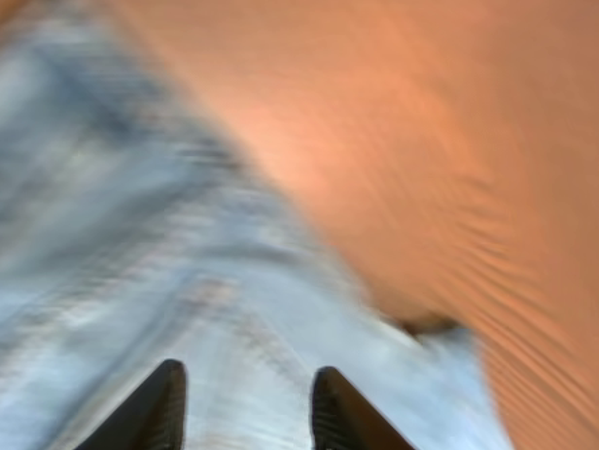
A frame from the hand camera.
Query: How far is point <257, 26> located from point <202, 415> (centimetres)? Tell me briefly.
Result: Point <257, 26> and point <202, 415> are 21.4 centimeters apart.
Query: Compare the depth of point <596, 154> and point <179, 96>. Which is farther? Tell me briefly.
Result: Between point <596, 154> and point <179, 96>, the more distant from the lens is point <596, 154>.
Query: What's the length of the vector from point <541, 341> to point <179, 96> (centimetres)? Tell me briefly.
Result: The distance from point <541, 341> to point <179, 96> is 40.8 centimeters.
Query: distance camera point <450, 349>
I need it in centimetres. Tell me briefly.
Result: Point <450, 349> lies at roughly 36.2 centimeters from the camera.
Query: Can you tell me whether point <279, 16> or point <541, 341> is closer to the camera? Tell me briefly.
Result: Comparing point <279, 16> with point <541, 341>, the nearer to the camera is point <279, 16>.
